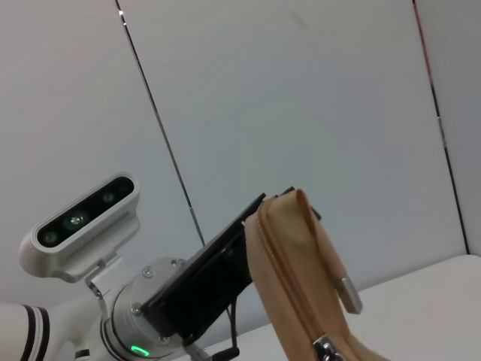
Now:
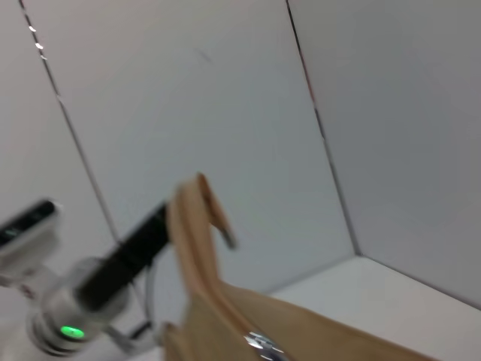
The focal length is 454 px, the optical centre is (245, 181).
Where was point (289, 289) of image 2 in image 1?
[385, 289]
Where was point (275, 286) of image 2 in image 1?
[368, 284]
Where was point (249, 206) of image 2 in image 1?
[343, 194]
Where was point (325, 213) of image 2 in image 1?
[432, 206]
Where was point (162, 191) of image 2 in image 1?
[246, 174]
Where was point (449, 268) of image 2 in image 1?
out of view
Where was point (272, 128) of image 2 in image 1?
[375, 104]
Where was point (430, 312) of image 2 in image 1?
out of view
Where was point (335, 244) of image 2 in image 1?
[442, 242]
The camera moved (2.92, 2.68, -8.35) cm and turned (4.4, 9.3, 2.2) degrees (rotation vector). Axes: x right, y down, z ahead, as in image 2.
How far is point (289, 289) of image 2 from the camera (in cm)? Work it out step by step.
Match in image 1: (385, 289)
Lens distortion: small
With the camera's turn undone = (385, 289) rotated by (-4.4, -9.3, -2.2) degrees = (314, 318)
Parallax in y = 318 - 289 = 29 px
Pixels from centre = 318 - 181 = 137 px
Depth = (focal length * move down - pixels from centre * move ahead) / parallax = (454 * 2.68 - 137 * (-8.35)) / 29 = (1216.72 - (-1143.95)) / 29 = 2360.67 / 29 = 81.4 cm
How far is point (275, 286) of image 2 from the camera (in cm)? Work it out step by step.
Match in image 1: (368, 284)
Lens distortion: small
With the camera's turn undone = (368, 284) rotated by (-4.4, -9.3, -2.2) degrees = (298, 314)
Parallax in y = 314 - 286 = 28 px
Pixels from centre = 314 - 181 = 133 px
Depth = (focal length * move down - pixels from centre * move ahead) / parallax = (454 * 2.68 - 133 * (-8.35)) / 28 = (1216.72 - (-1110.55)) / 28 = 2327.27 / 28 = 83.1 cm
